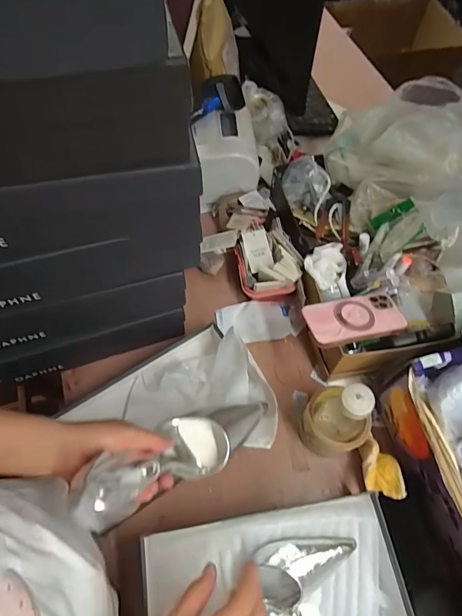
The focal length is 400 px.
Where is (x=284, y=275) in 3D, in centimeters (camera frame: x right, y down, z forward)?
(9.0, -5.4, 66.9)

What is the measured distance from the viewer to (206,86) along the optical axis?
740mm

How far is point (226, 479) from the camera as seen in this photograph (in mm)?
585

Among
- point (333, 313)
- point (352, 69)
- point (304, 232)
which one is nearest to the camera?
point (333, 313)

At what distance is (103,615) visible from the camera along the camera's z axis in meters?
0.374

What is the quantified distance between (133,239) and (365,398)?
325 millimetres

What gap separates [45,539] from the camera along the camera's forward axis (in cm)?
34.1

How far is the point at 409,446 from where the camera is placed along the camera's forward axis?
0.550m

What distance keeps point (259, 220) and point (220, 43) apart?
0.355m

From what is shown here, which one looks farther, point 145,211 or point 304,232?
point 304,232

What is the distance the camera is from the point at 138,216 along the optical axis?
0.428 m

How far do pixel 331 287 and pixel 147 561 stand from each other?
17.88 inches

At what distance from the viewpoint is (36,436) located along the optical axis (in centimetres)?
39.3

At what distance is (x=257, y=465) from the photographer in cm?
60.0

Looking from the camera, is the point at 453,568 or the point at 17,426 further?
the point at 453,568

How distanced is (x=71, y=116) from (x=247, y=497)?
523mm

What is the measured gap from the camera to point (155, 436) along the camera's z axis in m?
0.450

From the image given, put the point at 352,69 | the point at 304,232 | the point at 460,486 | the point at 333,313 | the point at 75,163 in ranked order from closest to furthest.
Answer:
the point at 75,163
the point at 460,486
the point at 333,313
the point at 304,232
the point at 352,69

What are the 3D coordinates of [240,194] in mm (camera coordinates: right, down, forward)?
(19, -231, 816)

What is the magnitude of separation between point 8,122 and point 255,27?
2.665 ft

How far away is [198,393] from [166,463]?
17.9 cm

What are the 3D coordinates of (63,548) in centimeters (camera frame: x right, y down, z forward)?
(-15.0, 21.6, 35.7)

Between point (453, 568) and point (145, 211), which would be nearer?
point (145, 211)
